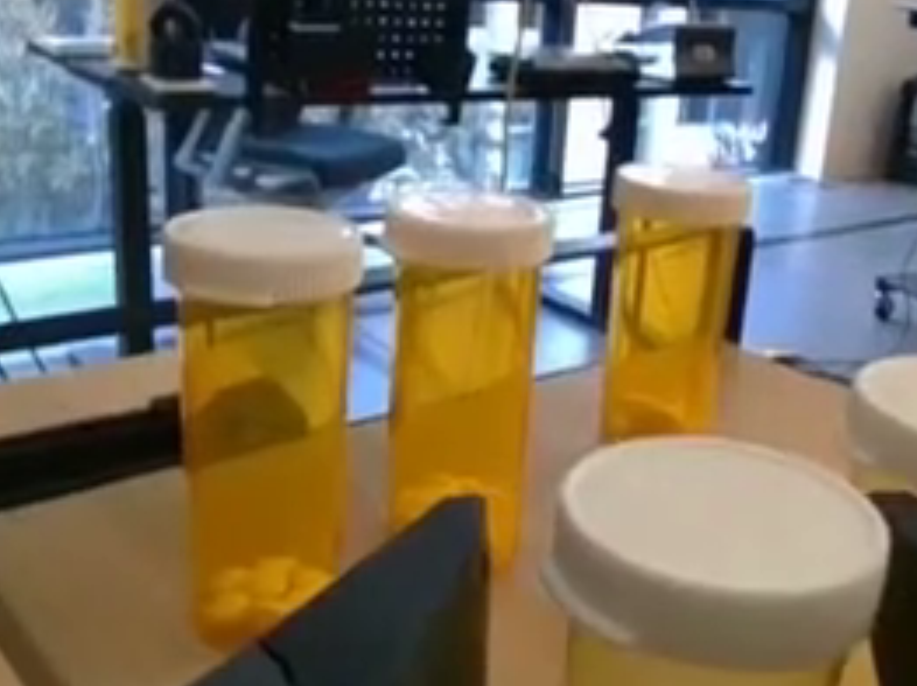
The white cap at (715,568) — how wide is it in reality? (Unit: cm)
2.4 cm.
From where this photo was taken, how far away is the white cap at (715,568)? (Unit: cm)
8.1 cm.
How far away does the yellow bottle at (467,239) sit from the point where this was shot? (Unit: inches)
6.5 in.
